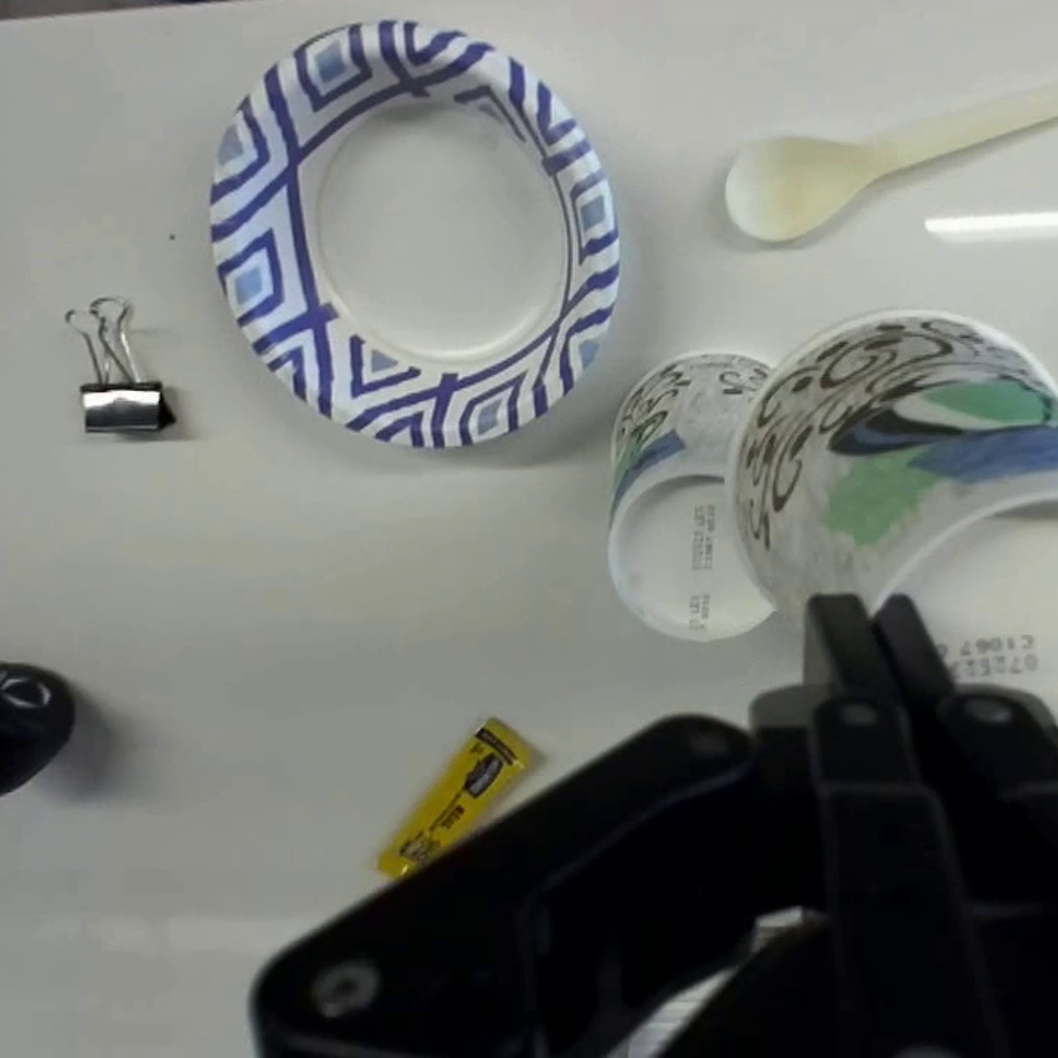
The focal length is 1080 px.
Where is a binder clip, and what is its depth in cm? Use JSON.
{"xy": [127, 409], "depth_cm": 45.1}
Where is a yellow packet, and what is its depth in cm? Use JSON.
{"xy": [456, 801], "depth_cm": 52.0}
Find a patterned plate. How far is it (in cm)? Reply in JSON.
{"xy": [263, 221], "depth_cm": 40.5}
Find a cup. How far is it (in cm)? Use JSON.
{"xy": [688, 545], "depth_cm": 35.2}
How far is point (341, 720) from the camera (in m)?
0.518
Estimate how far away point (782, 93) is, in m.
0.396
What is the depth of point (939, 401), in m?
0.203
